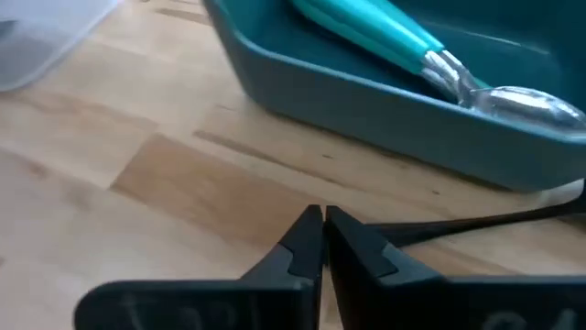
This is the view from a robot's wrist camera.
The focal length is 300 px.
Question: What is the depth value of the surface at column 168, row 200?
A. 9cm
B. 6cm
C. 14cm
D. 4cm
Answer: C. 14cm

Question: Depth reading at the surface at column 211, row 129?
A. 27cm
B. 43cm
C. 17cm
Answer: C. 17cm

Question: Which sits further from the lens, the surface at column 487, row 56 or the surface at column 526, row 214?
A. the surface at column 526, row 214
B. the surface at column 487, row 56
Answer: B. the surface at column 487, row 56

Question: Length of the straight line joining the surface at column 168, row 200 and the surface at column 487, row 56?
A. 41cm
B. 21cm
Answer: B. 21cm

Question: How far away does the surface at column 385, row 187 sit from the point where this was shot?
A. 8cm
B. 15cm
C. 27cm
Answer: B. 15cm

Question: In this image, is the surface at column 165, row 249 over 20cm away from the camera?
A. Yes
B. No
Answer: B. No

Question: How far is the surface at column 557, row 106 from me, looking through this camera?
A. 7cm
B. 12cm
Answer: B. 12cm

